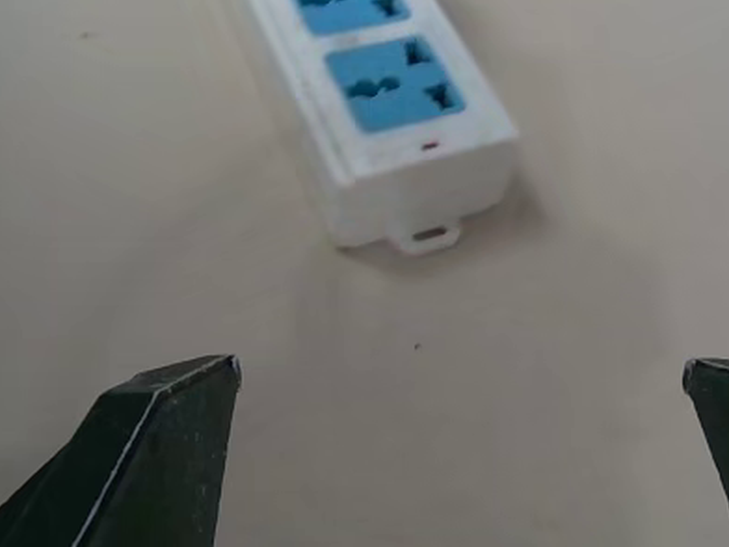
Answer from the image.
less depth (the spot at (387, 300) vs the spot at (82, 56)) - the spot at (387, 300)
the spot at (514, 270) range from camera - 22.9 cm
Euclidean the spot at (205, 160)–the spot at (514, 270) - 10.5 cm
